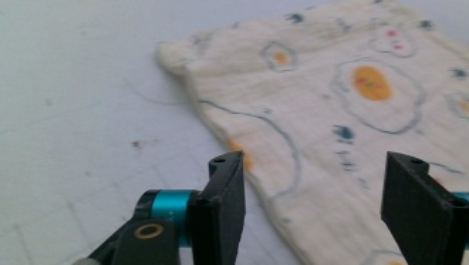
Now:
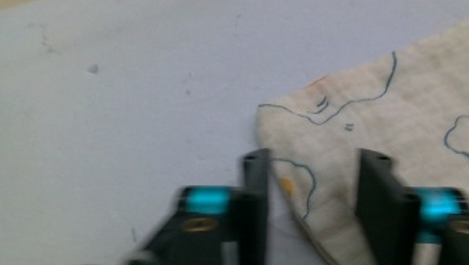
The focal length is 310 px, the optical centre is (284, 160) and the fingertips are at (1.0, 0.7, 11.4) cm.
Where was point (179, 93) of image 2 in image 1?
[75, 36]
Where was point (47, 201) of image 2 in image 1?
out of view
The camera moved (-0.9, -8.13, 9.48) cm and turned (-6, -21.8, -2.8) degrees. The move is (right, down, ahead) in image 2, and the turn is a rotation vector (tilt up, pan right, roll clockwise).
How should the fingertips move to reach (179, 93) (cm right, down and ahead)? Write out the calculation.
Same point in image 1: (75, 36)
Lens distortion: small
Without the rotation = (75, 36) rotated by (6, 21.8, 2.8) degrees = (218, 13)
Disparity in y = 13 − 93 = -80 px
Pixels from centre = 13 − 160 = -147 px
Depth = (focal length × move down − pixels from centre × move ahead) / disparity = (310 × (-8.13) − (-147) × 9.48) / (-80) = (-2520.3 − (-1393.56)) / (-80) = -1126.74 / (-80) = 14.1 cm
Right of the camera = (x − centre x) × depth / focal length = (179 − 284) × 14.1 / 310 = -4.8 cm
Down from the camera = (y − centre y) × depth / focal length = (93 − 160) × 14.1 / 310 = -3.0 cm
Offset = (right, down, depth) − fingertips = (-4.8, -3.0, 14.1) − (1.0, 0.7, 11.4) = (-5.8, -3.7, 2.7) cm
Between the fingers? no
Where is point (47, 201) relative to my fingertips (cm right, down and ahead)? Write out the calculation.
Same point in image 1: out of view, so can't triangulate
Depth by eye ≈ 12.3 cm
Right of the camera = (x − centre x) × depth / focal length = (47 − 284) × 12.3 / 310 = -9.4 cm
Down from the camera = (y − centre y) × depth / focal length = (201 − 160) × 12.3 / 310 = 1.6 cm
Offset = (right, down, depth) − fingertips = (-9.4, 1.6, 12.3) − (1.0, 0.7, 11.4) = (-10.4, 0.9, 0.9) cm
Between the fingers? no
